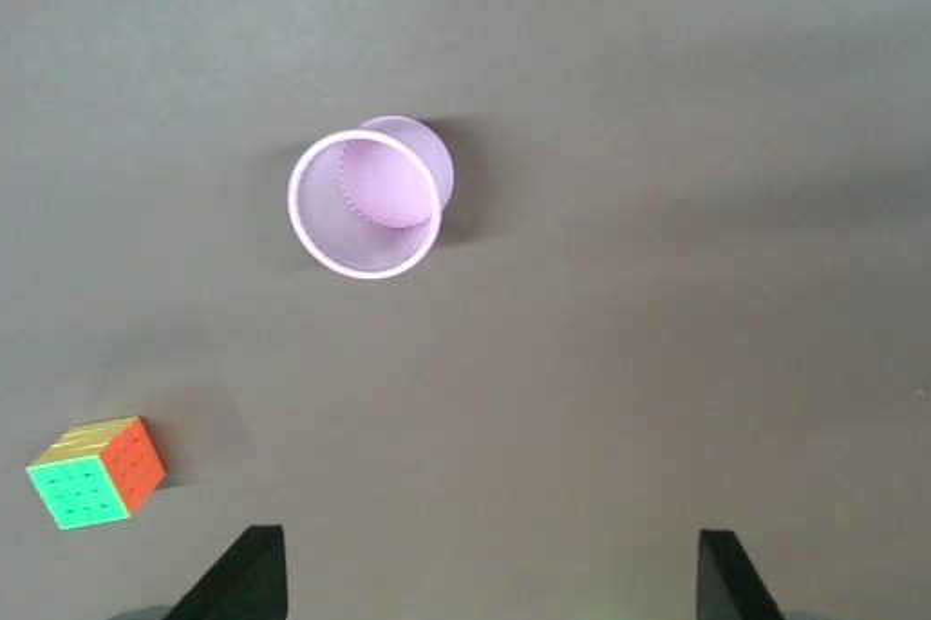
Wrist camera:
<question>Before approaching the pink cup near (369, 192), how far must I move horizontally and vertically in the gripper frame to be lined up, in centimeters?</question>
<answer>11 cm left and 11 cm up.</answer>
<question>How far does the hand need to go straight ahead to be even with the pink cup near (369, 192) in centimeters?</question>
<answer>34 cm.</answer>
